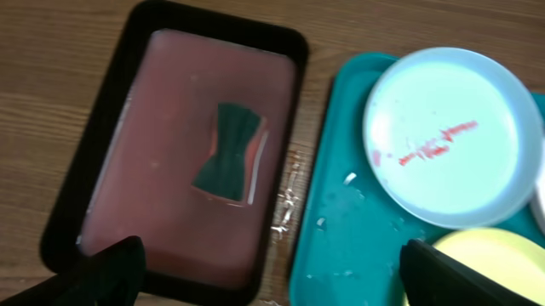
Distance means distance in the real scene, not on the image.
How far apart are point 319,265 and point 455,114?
21.8 cm

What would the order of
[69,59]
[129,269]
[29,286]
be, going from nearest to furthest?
[129,269] < [29,286] < [69,59]

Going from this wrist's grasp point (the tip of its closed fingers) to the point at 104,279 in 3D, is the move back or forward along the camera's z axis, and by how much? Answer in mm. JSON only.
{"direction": "back", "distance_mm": 22}

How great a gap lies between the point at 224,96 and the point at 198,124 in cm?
4.2

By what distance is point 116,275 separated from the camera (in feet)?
0.257

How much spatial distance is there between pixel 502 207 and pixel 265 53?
0.295m

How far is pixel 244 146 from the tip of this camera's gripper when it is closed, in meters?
0.179

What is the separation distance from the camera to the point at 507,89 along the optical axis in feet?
0.951

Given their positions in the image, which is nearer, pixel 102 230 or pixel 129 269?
pixel 129 269

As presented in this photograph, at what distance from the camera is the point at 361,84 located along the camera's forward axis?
31.4 centimetres

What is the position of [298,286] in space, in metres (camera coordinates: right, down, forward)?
(0.024, 0.129, 0.266)

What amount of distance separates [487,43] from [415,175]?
0.673 ft

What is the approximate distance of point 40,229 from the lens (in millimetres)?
266

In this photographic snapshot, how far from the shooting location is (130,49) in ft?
0.936

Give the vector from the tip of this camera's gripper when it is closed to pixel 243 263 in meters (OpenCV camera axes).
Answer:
(-0.027, 0.072, 0.172)

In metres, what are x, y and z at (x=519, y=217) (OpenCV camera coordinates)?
(0.260, 0.067, 0.290)

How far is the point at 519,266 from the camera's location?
0.271 meters

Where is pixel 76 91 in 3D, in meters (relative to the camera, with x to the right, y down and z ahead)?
(-0.215, -0.068, 0.298)

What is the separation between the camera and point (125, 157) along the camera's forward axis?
0.282 m

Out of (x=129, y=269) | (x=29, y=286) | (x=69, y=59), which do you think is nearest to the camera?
(x=129, y=269)

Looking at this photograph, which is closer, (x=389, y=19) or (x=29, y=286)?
(x=29, y=286)

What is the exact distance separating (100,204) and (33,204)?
67mm

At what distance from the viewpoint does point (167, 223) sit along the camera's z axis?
0.889ft

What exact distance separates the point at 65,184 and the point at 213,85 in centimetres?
16.8

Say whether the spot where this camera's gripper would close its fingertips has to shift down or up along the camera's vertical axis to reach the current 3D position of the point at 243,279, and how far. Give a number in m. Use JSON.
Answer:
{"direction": "down", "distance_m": 0.086}

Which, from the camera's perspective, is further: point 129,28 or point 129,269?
point 129,28

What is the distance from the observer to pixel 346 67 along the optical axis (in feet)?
0.991
